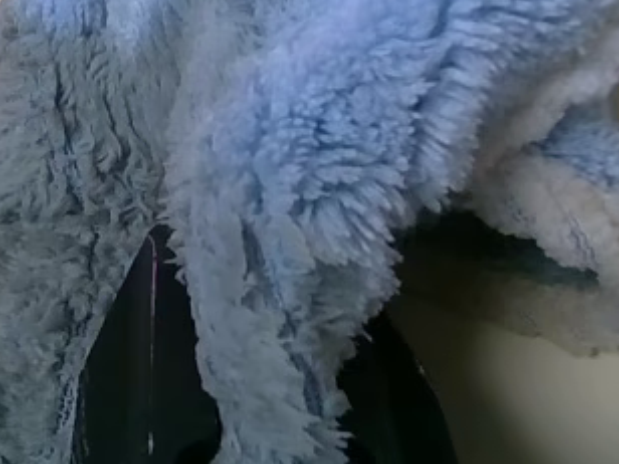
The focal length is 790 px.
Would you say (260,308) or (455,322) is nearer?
(260,308)

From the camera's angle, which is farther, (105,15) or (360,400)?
(105,15)

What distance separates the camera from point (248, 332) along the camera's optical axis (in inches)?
3.39

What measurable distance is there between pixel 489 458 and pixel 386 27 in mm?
77

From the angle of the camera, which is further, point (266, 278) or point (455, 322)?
point (455, 322)

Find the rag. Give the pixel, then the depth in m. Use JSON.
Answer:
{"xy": [344, 21], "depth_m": 0.098}

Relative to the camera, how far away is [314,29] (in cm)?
10.0

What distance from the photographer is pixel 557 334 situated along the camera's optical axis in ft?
0.450

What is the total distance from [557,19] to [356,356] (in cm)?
4.8

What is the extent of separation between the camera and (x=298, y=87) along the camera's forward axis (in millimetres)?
94

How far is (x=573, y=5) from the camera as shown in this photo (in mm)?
102

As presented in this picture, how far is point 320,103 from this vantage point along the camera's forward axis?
0.305 ft

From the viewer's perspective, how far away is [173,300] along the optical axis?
95mm

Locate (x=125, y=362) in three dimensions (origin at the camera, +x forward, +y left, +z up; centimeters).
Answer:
(8.9, 2.1, -1.5)

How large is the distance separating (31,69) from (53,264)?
3.3 centimetres

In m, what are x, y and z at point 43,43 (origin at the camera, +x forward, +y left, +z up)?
(0.127, 0.044, 0.031)

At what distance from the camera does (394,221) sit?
0.094m
